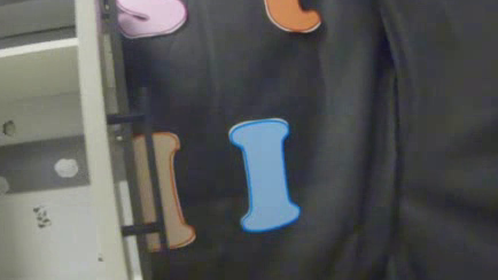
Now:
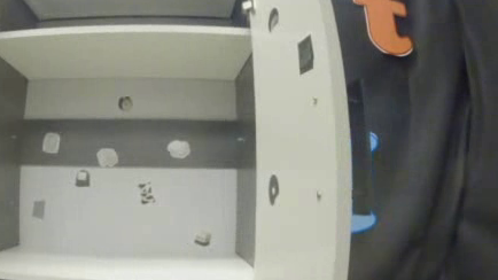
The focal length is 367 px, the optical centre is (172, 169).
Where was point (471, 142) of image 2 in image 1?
[400, 115]
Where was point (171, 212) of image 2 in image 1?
[70, 233]
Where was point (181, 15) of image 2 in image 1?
[50, 28]
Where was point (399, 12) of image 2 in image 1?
out of view
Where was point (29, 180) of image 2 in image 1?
out of view
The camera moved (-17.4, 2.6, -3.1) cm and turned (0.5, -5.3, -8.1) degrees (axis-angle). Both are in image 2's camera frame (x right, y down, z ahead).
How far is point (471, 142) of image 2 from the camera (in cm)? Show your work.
In image 1: (400, 115)
Lens distortion: too large to triangulate
Depth ≈ 84.7 cm
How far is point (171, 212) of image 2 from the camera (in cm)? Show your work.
In image 1: (70, 233)
Lens distortion: too large to triangulate
Depth ≈ 82.7 cm
